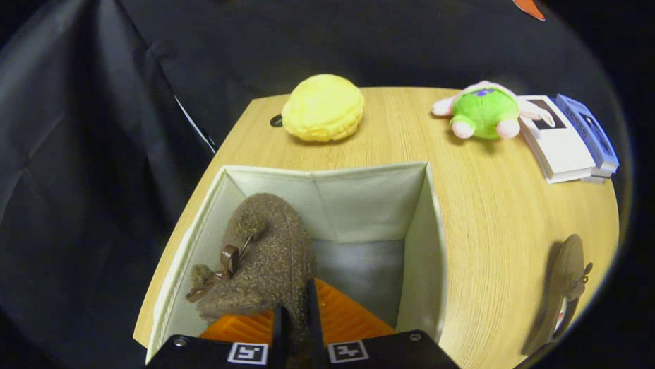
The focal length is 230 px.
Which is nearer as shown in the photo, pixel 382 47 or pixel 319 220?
pixel 319 220

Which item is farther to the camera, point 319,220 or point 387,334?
point 319,220

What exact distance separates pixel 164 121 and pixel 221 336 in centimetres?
83.5

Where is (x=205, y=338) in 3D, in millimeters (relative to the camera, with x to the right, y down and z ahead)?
(-46, 71, 63)

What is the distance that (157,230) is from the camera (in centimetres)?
66.0

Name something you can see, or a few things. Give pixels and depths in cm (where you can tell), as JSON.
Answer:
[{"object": "fuzzy brown shoe", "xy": [262, 256], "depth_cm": 12.2}, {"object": "open box", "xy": [425, 235]}]

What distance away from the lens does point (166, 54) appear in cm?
54.5

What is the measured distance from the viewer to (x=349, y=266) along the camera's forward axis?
0.263 metres

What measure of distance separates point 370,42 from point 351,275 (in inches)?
24.17

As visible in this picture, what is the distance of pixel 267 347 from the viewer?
0.195ft

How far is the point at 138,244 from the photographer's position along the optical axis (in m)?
0.577

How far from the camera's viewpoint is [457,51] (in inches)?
17.74

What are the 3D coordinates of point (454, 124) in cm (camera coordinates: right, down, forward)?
(23.5, -12.2, 36.3)

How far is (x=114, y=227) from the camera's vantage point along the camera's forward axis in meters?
0.492

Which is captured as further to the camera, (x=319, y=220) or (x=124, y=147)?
(x=124, y=147)

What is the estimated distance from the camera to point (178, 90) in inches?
27.29

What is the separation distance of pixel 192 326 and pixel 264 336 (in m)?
0.114

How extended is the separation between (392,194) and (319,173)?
66 mm
